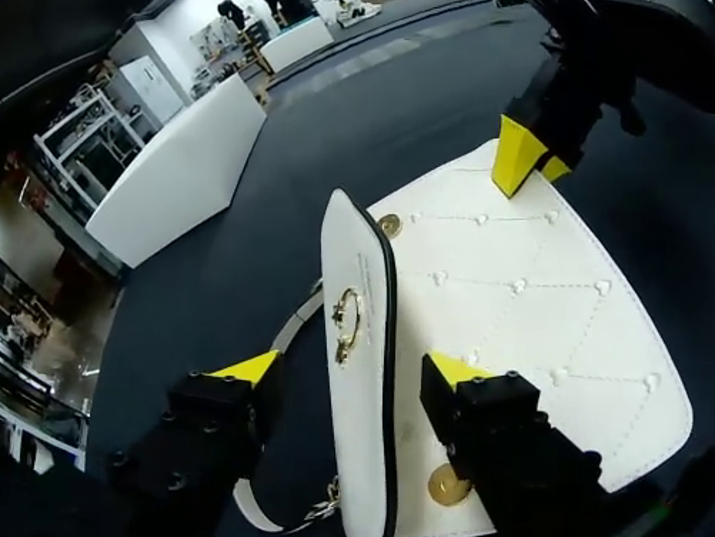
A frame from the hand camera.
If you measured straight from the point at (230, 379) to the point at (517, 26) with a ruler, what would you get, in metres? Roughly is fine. 0.80 m
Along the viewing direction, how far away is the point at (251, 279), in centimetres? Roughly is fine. 30 cm
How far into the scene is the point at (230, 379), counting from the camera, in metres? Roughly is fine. 0.09 m
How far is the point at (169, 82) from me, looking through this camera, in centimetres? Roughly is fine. 368 cm
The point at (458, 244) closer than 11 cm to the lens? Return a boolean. false
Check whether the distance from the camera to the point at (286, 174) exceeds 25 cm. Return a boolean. true
